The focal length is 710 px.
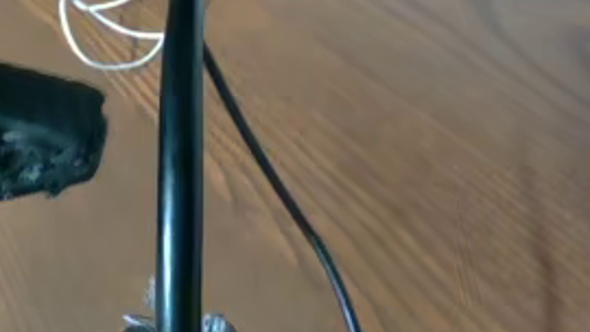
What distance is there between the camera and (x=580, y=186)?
0.459 metres

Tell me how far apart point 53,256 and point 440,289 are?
280 mm

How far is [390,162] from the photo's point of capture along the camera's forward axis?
499mm

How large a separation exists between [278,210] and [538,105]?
0.183 meters

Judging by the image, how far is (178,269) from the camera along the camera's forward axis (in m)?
0.090

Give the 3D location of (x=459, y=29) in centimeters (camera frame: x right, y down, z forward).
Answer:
(11.8, -10.2, 54.9)

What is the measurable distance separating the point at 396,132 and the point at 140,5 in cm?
29.3

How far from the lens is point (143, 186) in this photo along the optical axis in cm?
54.1

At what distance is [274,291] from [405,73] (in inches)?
7.51

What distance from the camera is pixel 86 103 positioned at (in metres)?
0.113

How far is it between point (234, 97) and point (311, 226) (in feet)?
0.455

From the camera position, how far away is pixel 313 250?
475 mm

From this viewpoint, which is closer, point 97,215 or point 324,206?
point 324,206

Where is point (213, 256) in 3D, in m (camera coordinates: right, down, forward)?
(-0.058, 0.062, 0.491)

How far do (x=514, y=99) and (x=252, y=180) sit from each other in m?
0.185

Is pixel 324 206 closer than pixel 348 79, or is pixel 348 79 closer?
pixel 324 206

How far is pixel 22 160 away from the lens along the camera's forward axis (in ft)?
0.341

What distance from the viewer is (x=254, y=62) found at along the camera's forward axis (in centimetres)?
58.5

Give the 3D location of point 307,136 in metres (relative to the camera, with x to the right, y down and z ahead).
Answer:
(0.006, -0.022, 0.529)

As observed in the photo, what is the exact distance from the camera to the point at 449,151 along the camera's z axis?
49.3 centimetres
